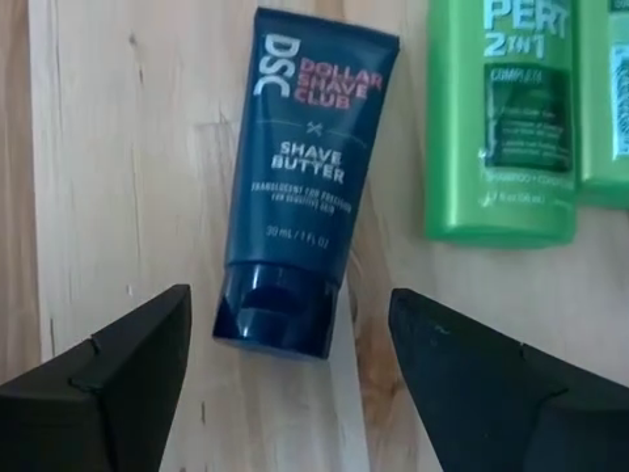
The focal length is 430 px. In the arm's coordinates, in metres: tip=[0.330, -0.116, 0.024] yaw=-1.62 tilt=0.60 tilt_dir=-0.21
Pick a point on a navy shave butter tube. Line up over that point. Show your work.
Navy shave butter tube: pixel (321, 59)
Where the gripper would land: (292, 313)
Offset right in the picture ≈ 0.010 m
Offset up in the picture ≈ 0.071 m
Picture right, in the arm's axes = (cos(yaw), sin(yaw)) = (cos(-1.62), sin(-1.62)) = (-0.049, -0.999)
Picture up, in the arm's axes = (-sin(yaw), cos(yaw)) = (0.999, -0.049)
Move = offset right × picture right + offset up × picture up = 0.010 × (-0.049, -0.999) + 0.071 × (0.999, -0.049) = (0.070, -0.013) m
New position = tip + move = (0.330, -0.116) + (0.070, -0.013) = (0.400, -0.129) m
Distance to move = √(0.070² + (-0.013)²) = 0.071 m
Lined up before the move (within 0.02 m)? 0.071 ≥ 0.02, so no
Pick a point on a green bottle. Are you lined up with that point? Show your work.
Green bottle: pixel (502, 178)
Where the gripper would land: (292, 313)
Offset right in the picture ≈ 0.052 m
Offset up in the picture ≈ 0.033 m
Picture right, in the arm's axes = (cos(yaw), sin(yaw)) = (cos(-1.62), sin(-1.62)) = (-0.049, -0.999)
Picture up, in the arm's axes = (-sin(yaw), cos(yaw)) = (0.999, -0.049)
Move = offset right × picture right + offset up × picture up = 0.052 × (-0.049, -0.999) + 0.033 × (0.999, -0.049) = (0.030, -0.054) m
New position = tip + move = (0.330, -0.116) + (0.030, -0.054) = (0.360, -0.170) m
Distance to move = √(0.030² + (-0.054)²) = 0.062 m
Lined up (within 0.02 m)? 0.062 ≥ 0.02, so no
